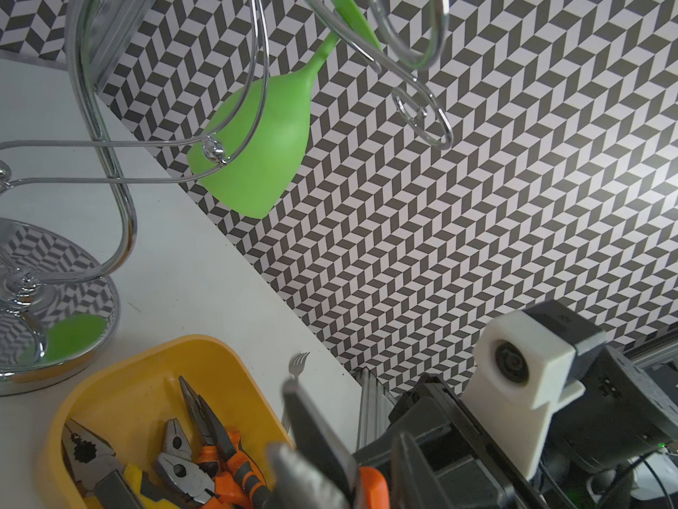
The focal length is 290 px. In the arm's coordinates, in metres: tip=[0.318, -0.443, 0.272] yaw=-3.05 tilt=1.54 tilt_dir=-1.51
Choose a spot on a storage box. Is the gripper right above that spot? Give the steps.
Storage box: at (155, 370)
Where the gripper would land: below the picture
Offset right in the picture ≈ -0.024 m
Offset up in the picture ≈ 0.149 m
Picture right, in the arm's axes = (cos(yaw), sin(yaw)) = (cos(-3.05), sin(-3.05)) = (-0.996, -0.091)
Picture up, in the arm's axes = (-sin(yaw), cos(yaw)) = (0.091, -0.996)
Move = offset right × picture right + offset up × picture up = -0.024 × (-0.996, -0.091) + 0.149 × (0.091, -0.996) = (0.037, -0.146) m
Goal = tip + move = (0.318, -0.443) + (0.037, -0.146) = (0.355, -0.589) m
Distance to move = √(0.037² + (-0.146)²) = 0.151 m
Lined up (within 0.02 m)? 0.151 ≥ 0.02, so no
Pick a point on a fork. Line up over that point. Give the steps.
Fork: at (296, 362)
Where the gripper would land: below the picture
Offset right in the picture ≈ 0.156 m
Offset up in the picture ≈ 0.300 m
Picture right, in the arm's axes = (cos(yaw), sin(yaw)) = (cos(-3.05), sin(-3.05)) = (-0.996, -0.091)
Picture up, in the arm's axes = (-sin(yaw), cos(yaw)) = (0.091, -0.996)
Move = offset right × picture right + offset up × picture up = 0.156 × (-0.996, -0.091) + 0.300 × (0.091, -0.996) = (-0.128, -0.313) m
Goal = tip + move = (0.318, -0.443) + (-0.128, -0.313) = (0.190, -0.756) m
Distance to move = √((-0.128)² + (-0.313)²) = 0.338 m
Lined up before moving (within 0.02 m)? 0.338 ≥ 0.02, so no
